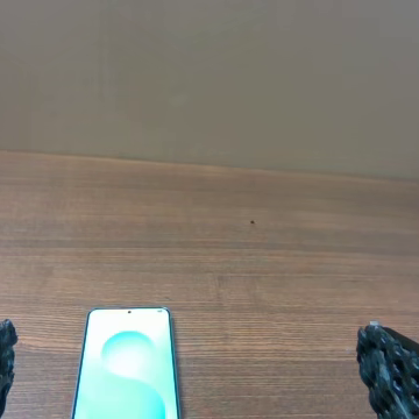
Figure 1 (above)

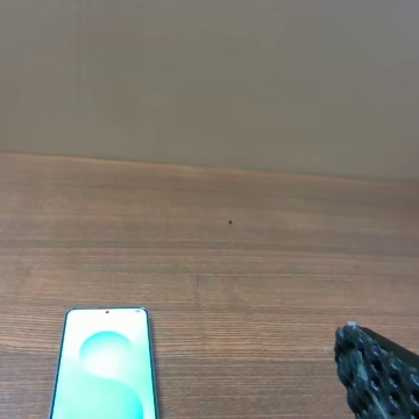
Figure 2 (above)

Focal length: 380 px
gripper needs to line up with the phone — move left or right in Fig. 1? left
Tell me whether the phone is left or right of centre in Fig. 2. left
